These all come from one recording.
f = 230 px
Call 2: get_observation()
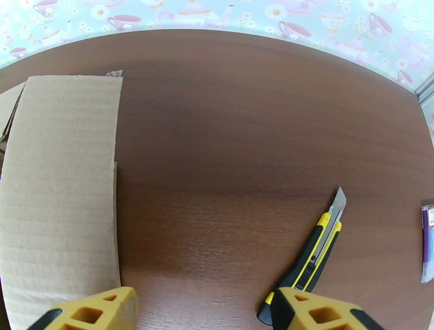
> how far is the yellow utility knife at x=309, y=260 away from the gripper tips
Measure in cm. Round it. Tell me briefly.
roughly 17 cm
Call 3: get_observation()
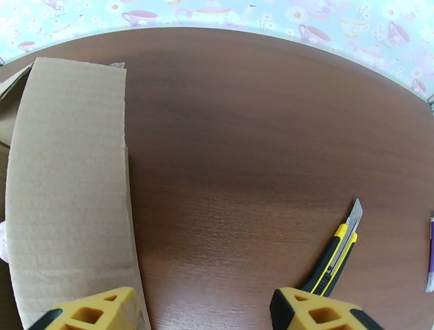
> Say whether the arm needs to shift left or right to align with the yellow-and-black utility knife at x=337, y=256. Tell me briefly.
Should be right.
